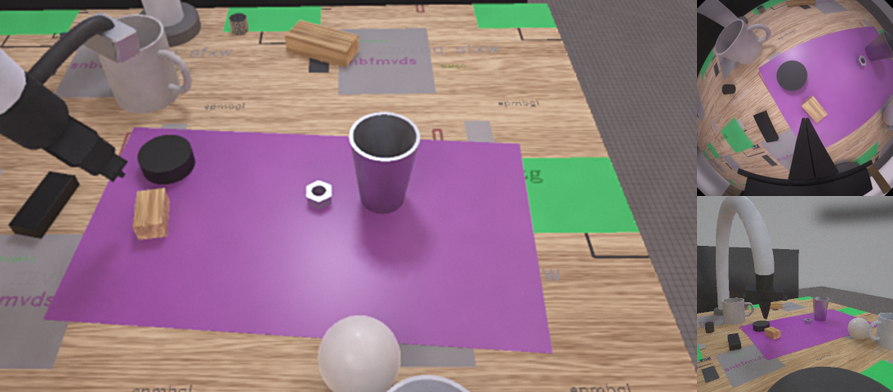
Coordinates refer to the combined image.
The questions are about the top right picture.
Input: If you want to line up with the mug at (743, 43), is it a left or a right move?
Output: From what I can see, left.
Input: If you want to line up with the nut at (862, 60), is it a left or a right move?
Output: From what I can see, right.
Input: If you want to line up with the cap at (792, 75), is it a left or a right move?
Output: From what I can see, left.
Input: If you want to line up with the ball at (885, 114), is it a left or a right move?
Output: From what I can see, right.
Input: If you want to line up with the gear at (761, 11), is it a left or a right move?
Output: From what I can see, left.
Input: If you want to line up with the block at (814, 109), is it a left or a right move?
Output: From what I can see, right.
